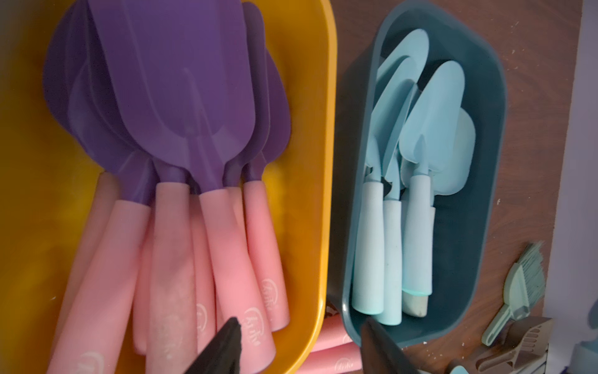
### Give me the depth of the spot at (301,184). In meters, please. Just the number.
0.16

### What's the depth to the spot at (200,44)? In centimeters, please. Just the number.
11

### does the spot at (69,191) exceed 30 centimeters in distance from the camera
No

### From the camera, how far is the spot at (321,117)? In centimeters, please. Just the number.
13

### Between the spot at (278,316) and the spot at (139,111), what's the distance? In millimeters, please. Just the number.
140

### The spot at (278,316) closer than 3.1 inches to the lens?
No

